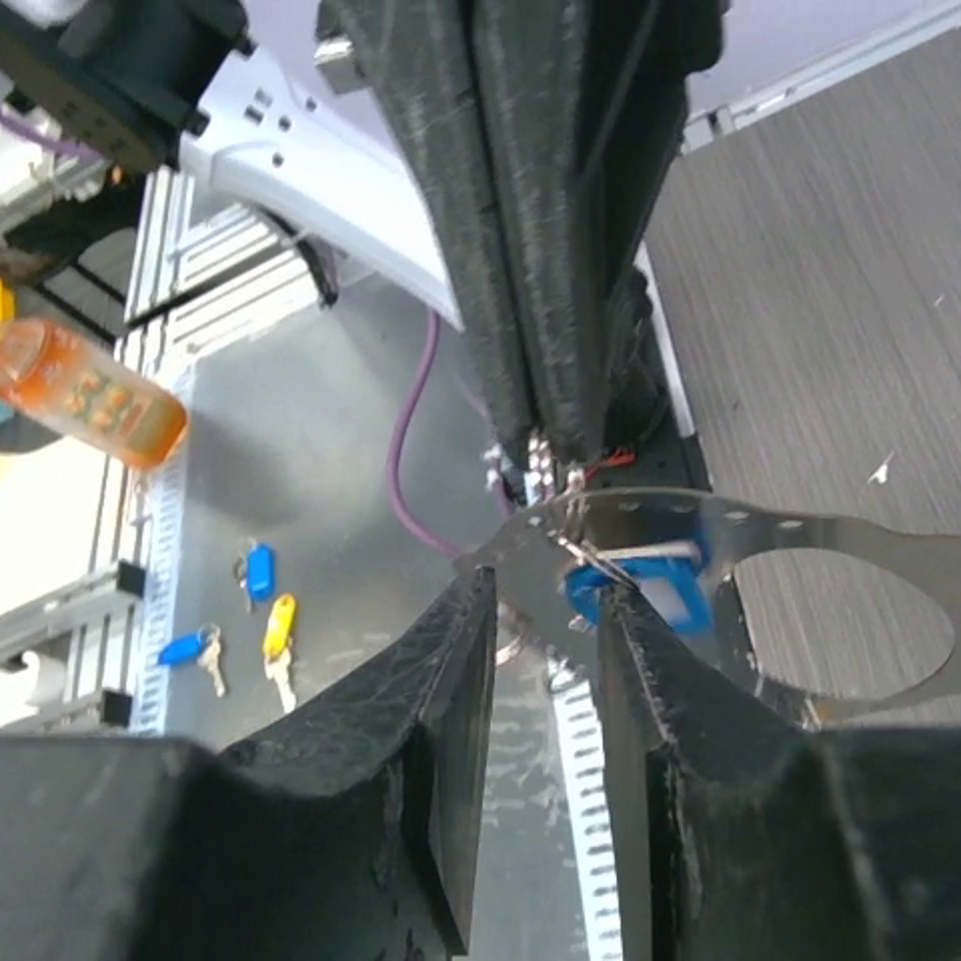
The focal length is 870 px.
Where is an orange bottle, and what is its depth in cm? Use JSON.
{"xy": [55, 375], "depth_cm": 70.0}
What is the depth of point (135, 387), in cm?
76.1
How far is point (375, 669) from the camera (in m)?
0.100
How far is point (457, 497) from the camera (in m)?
0.642
